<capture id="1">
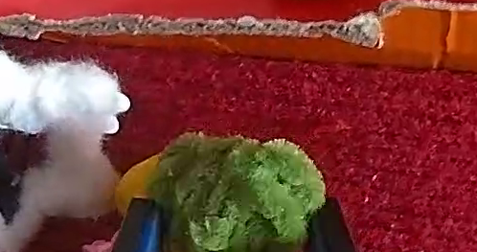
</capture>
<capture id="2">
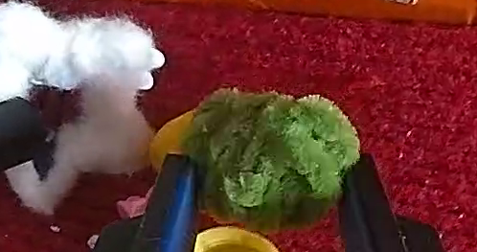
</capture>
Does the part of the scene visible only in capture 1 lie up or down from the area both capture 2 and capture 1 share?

Up

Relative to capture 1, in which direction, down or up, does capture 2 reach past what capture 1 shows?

Down

